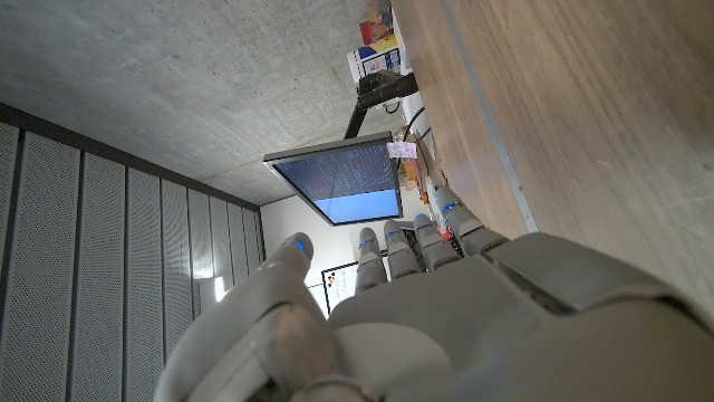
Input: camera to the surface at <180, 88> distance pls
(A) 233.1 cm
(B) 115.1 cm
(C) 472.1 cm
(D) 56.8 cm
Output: (B) 115.1 cm
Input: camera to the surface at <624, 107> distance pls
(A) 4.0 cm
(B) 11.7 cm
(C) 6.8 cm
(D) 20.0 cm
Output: (B) 11.7 cm
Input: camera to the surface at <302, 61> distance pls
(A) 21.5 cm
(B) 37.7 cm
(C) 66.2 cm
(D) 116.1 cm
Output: (D) 116.1 cm
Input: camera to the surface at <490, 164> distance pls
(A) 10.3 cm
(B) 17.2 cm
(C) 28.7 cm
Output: (C) 28.7 cm
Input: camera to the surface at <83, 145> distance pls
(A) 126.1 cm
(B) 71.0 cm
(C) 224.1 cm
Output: (A) 126.1 cm
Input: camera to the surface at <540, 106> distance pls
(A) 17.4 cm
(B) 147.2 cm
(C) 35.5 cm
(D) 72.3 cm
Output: (A) 17.4 cm
